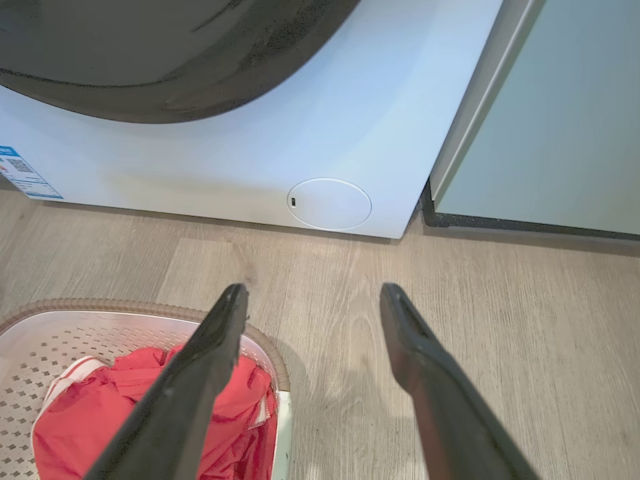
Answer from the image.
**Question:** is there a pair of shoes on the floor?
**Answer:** no, no shoes there

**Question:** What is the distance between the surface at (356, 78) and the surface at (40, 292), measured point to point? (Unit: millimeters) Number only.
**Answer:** 524

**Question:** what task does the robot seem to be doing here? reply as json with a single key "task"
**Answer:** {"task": "doing laundry"}

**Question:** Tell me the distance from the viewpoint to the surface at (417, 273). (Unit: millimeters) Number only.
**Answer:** 502

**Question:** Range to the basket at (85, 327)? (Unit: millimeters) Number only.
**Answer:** 331

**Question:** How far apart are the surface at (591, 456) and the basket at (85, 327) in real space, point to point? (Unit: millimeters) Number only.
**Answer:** 598

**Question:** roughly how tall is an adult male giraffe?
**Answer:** an adult male giraffe is usually around 5 to 5.5 metres tall.

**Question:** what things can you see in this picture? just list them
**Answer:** washing machine, basket, red cloth, gripper fingers, wood-look floor, pale cabinet or panel

